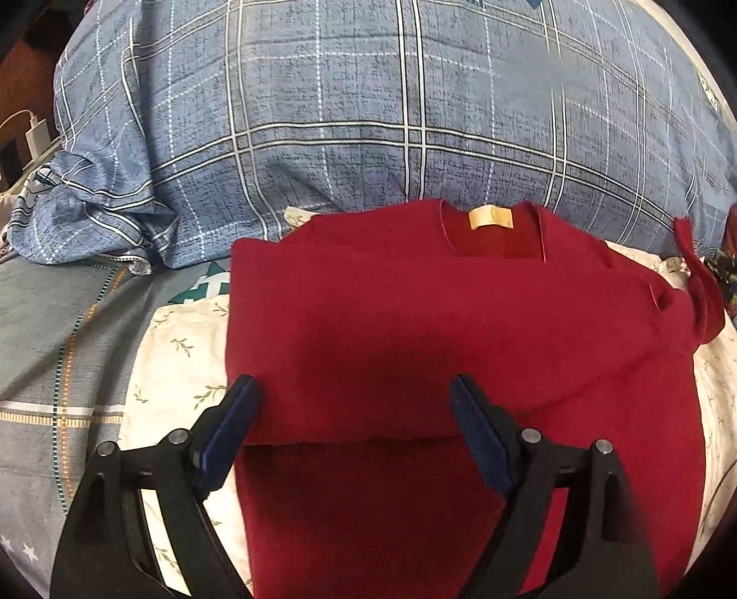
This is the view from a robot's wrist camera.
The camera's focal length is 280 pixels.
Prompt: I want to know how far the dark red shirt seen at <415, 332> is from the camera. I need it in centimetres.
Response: 14.6 centimetres

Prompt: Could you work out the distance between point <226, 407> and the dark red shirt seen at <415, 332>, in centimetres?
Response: 9.9 centimetres

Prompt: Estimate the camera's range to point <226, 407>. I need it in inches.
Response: 3.4 inches

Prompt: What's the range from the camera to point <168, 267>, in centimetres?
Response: 26.0 centimetres

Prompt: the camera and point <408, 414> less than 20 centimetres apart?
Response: Yes

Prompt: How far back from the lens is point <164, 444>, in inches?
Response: 2.5 inches

